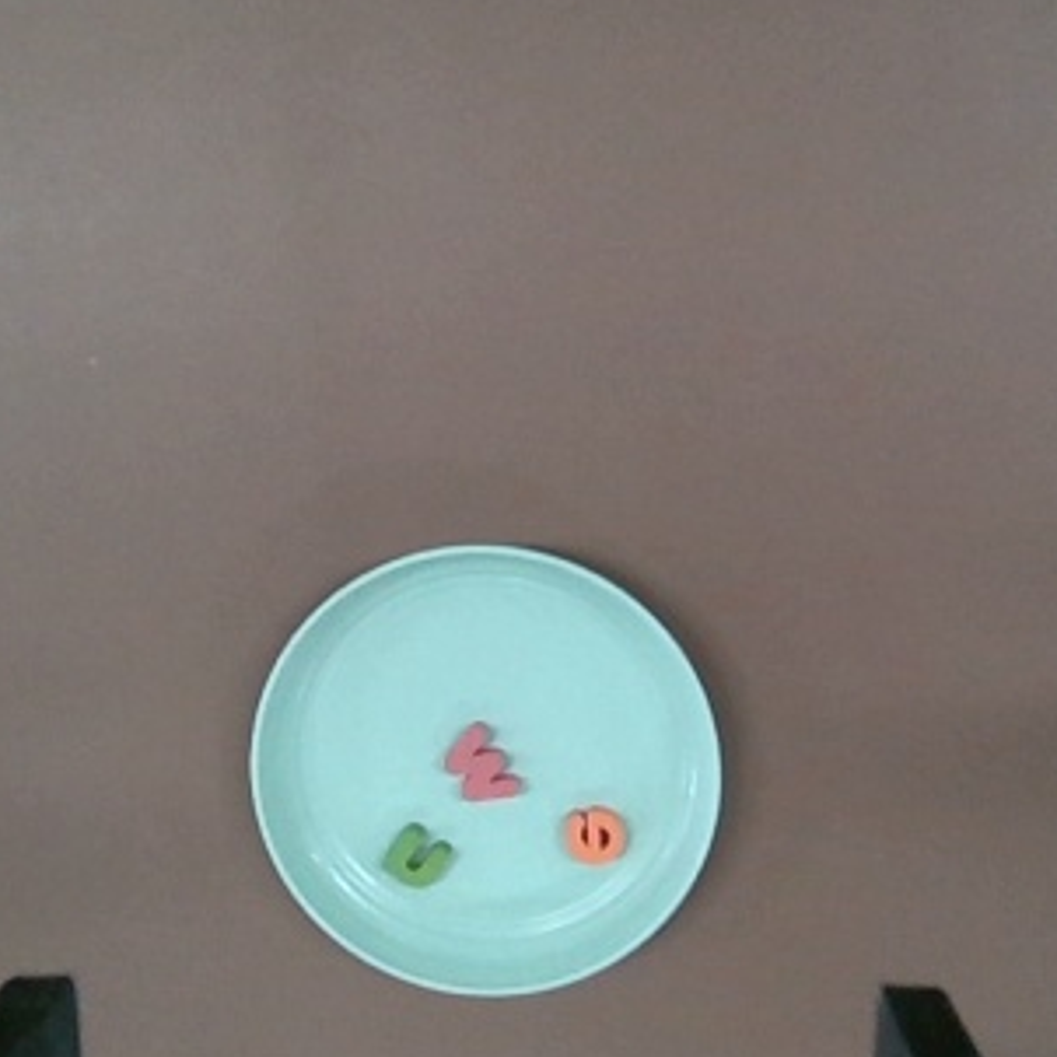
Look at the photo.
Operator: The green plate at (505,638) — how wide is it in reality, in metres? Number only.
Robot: 0.198
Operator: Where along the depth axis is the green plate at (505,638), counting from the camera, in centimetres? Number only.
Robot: 58.0
